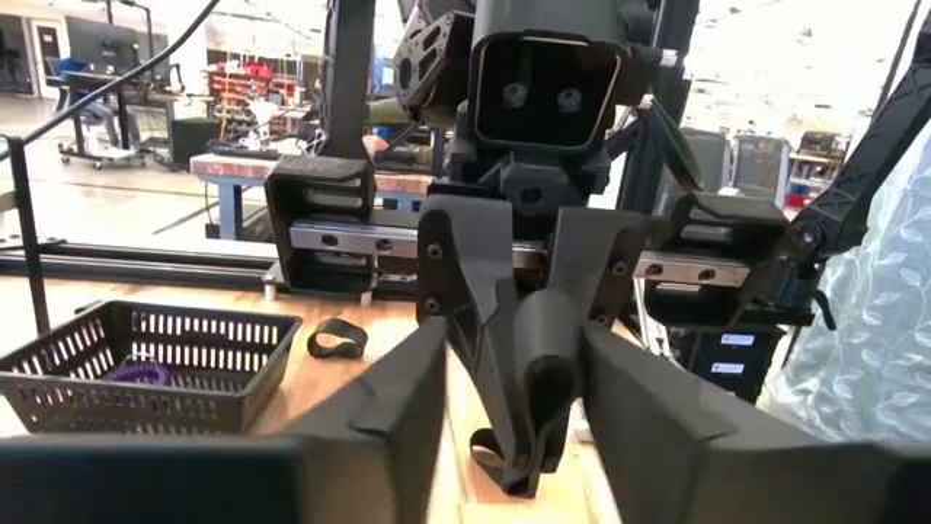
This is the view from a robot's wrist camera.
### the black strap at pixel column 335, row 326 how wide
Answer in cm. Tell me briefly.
Somewhere near 3.5 centimetres.

